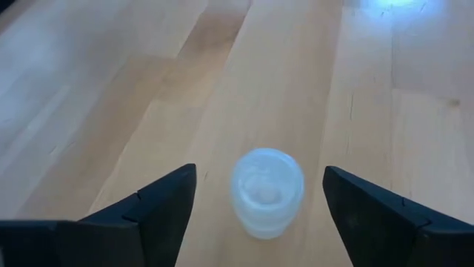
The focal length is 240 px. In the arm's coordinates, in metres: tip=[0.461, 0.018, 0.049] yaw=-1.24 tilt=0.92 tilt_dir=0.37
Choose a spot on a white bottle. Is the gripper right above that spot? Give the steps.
White bottle: at (267, 185)
Going straight down, the gripper lands at: (261, 177)
Gap right in the image ≈ 0.003 m
Gap up in the image ≈ -0.007 m
Image right, in the arm's axes = (cos(yaw), sin(yaw)) = (cos(-1.24), sin(-1.24)) = (0.325, -0.946)
Image up, in the arm's axes = (-sin(yaw), cos(yaw)) = (0.946, 0.325)
Move = gap right * image right + gap up * image up = 0.003 * (0.325, -0.946) + (-0.007) * (0.946, 0.325) = (-0.006, -0.005) m
Target = tip + move = (0.461, 0.018) + (-0.006, -0.005) = (0.455, 0.013) m
Distance to move = sqrt((-0.006)^2 + (-0.005)^2) = 0.008 m
Lined up (within 0.02 m)? 0.008 < 0.02, so yes
